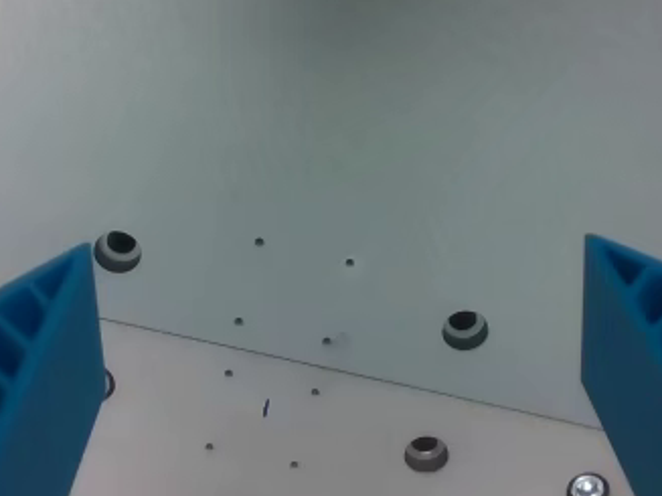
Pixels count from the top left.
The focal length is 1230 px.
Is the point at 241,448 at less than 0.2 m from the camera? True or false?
False.
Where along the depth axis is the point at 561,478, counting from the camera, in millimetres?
Approximately 525 mm.
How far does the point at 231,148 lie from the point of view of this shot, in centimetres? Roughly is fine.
Approximately 46 cm.
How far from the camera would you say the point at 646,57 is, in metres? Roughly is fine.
Approximately 0.44 m.
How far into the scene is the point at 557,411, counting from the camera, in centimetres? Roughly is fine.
Approximately 51 cm.
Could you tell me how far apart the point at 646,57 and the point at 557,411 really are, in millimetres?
Approximately 153 mm.
